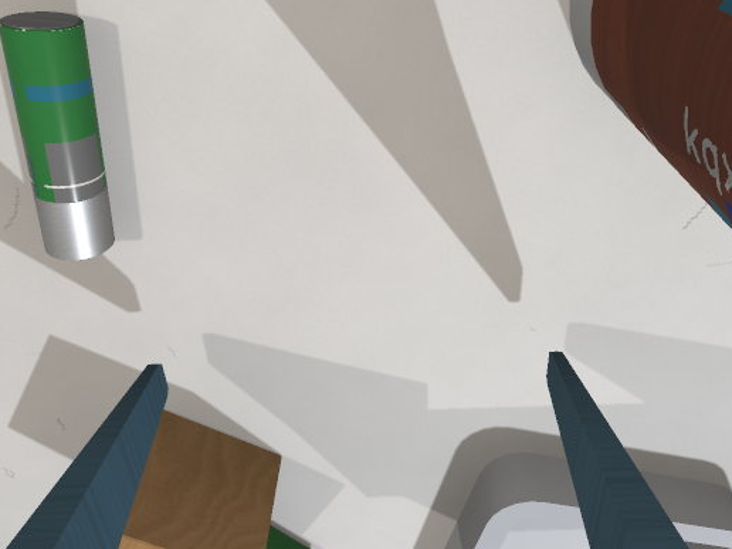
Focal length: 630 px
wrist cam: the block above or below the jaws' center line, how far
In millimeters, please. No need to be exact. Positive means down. 37
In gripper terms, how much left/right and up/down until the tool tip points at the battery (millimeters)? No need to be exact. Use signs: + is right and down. [-56, -61]
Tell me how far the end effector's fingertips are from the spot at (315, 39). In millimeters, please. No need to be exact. 77
